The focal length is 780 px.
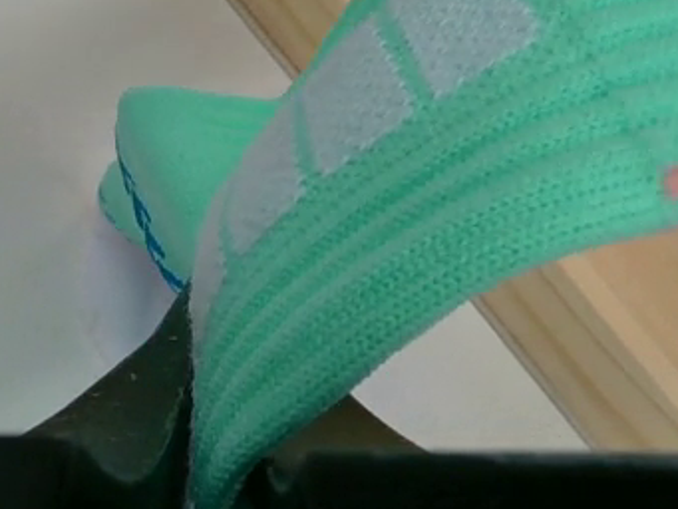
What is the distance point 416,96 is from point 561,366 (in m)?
0.301

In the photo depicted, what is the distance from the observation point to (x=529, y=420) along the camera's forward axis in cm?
35.7

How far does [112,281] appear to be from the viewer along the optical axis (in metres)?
0.274

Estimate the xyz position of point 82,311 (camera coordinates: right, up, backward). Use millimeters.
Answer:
(-89, -20, -264)

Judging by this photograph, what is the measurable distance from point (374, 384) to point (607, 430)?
11.1cm

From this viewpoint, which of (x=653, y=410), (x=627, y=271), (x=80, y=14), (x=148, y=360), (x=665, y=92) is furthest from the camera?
(x=627, y=271)

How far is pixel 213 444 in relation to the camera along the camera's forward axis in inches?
3.19

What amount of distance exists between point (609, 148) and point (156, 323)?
9.11 inches

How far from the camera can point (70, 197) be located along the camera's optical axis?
27.6 centimetres

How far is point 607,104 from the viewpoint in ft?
0.218

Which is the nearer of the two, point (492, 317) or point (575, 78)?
point (575, 78)

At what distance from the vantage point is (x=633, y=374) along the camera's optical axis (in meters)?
0.337

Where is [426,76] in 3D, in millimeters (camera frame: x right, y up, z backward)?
(8, 17, -75)

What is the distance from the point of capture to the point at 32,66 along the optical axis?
285 mm

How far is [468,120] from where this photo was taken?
0.237ft

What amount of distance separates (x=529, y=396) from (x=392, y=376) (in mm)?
73

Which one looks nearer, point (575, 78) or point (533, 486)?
point (533, 486)
